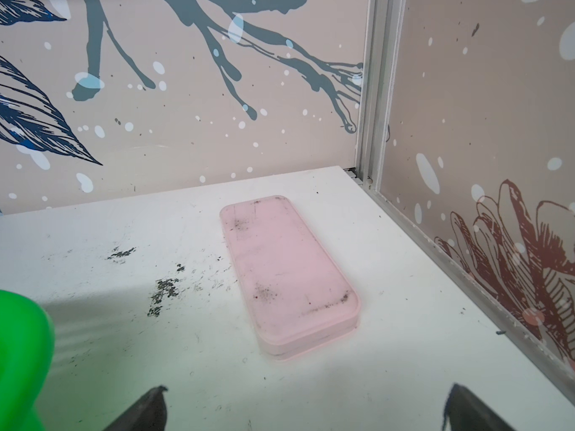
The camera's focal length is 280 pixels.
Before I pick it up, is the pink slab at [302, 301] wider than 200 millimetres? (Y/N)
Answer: N
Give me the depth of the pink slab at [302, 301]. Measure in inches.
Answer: around 9.1 inches
